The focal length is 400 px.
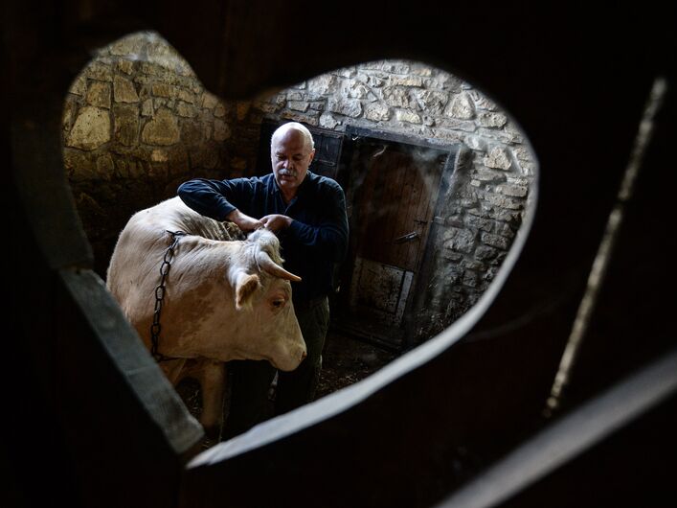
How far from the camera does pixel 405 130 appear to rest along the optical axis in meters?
3.67

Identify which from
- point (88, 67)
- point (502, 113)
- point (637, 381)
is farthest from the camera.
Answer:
point (502, 113)

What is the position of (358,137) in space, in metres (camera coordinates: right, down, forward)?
(0.19, -1.12, 3.84)

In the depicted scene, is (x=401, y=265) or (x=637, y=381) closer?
(x=637, y=381)

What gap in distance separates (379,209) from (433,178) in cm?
62

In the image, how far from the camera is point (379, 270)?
4.35 metres

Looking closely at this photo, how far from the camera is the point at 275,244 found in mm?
1640

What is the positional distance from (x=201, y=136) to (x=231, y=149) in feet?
1.45

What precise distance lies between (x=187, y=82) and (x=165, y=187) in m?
0.95

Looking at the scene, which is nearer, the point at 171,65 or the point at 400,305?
the point at 171,65

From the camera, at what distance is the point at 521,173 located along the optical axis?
3298 millimetres

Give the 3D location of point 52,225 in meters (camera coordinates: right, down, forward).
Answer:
(-0.28, -0.03, 0.39)

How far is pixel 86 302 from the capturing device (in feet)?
1.29

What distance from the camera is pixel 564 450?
250mm

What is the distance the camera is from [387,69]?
11.8 feet

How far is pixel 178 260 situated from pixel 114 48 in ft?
7.26

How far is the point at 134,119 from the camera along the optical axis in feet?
10.4

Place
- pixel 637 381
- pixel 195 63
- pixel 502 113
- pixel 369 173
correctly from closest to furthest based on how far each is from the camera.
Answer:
pixel 637 381
pixel 195 63
pixel 502 113
pixel 369 173

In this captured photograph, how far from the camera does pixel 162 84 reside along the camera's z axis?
10.9 ft

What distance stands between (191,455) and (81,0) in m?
0.43

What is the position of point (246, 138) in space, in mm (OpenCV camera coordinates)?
(-975, -1226, 4245)

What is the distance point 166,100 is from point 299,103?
4.06 ft

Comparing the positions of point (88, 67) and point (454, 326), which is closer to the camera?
point (454, 326)
